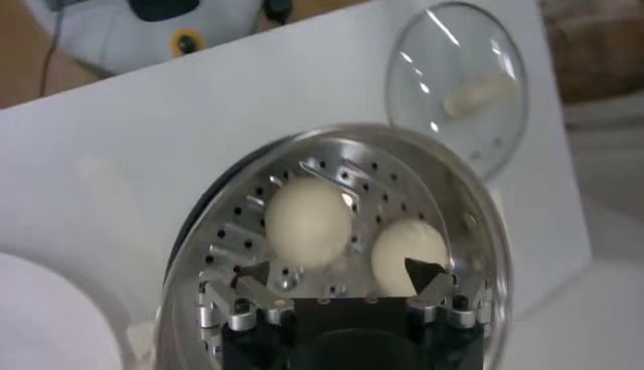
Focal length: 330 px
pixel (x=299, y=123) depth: 45.0 cm
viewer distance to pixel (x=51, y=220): 35.6 cm
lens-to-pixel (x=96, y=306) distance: 35.2 cm
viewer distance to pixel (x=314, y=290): 31.1 cm
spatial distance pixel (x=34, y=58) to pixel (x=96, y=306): 97.0 cm
